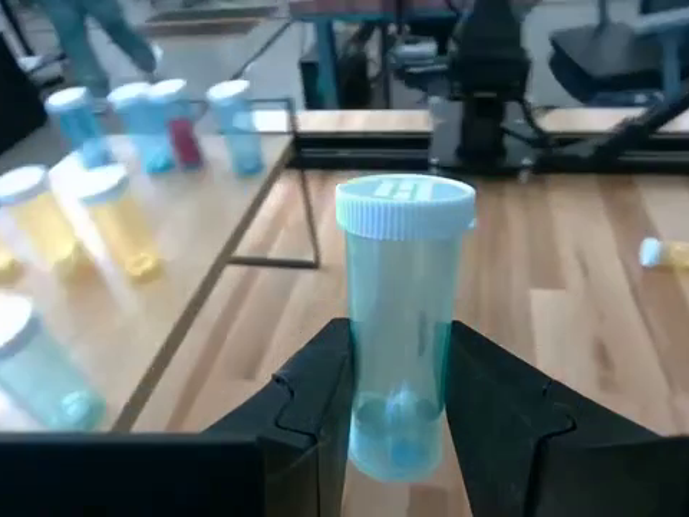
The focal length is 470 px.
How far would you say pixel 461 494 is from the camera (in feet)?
0.96

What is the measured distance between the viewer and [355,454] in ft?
0.34

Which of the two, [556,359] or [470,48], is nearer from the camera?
[556,359]

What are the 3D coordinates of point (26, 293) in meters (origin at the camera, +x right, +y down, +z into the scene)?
(-0.179, 0.020, 0.267)

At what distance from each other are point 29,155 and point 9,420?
3064 millimetres

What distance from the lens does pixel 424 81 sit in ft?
7.74

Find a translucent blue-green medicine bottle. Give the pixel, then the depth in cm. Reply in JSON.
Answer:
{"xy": [399, 323], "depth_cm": 9.1}

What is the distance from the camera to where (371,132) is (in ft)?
2.11

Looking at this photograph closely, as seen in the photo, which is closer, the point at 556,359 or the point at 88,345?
the point at 88,345

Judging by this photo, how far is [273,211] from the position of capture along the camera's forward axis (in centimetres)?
56.3

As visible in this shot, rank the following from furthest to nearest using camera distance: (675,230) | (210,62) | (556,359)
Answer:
(210,62) → (675,230) → (556,359)

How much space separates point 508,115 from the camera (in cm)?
55.5

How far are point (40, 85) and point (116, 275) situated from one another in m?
3.94

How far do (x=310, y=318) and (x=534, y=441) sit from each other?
37.0 cm

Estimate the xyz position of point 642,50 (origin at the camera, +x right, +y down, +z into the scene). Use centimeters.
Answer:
(110.6, -77.0, 167.4)

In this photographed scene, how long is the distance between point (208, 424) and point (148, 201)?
17.1 centimetres

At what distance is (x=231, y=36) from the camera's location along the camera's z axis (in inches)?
158.60

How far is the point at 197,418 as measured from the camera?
1.183 feet
